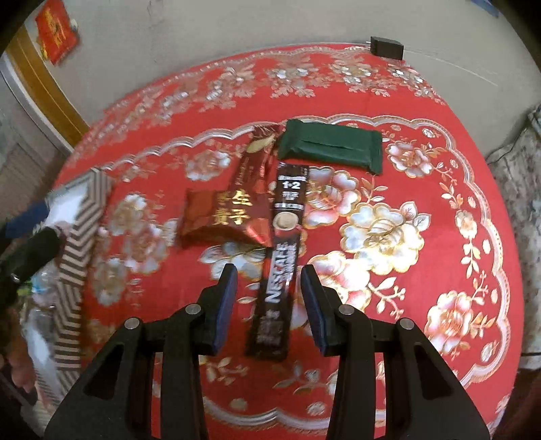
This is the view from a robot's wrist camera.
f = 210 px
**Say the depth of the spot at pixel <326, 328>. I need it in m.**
0.070 meters

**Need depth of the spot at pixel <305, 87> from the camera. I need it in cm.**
23.4 centimeters

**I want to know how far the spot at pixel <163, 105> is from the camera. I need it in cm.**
29.9 centimeters

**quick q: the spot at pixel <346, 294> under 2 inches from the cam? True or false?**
false

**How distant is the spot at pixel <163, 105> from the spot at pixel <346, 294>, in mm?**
393 millimeters

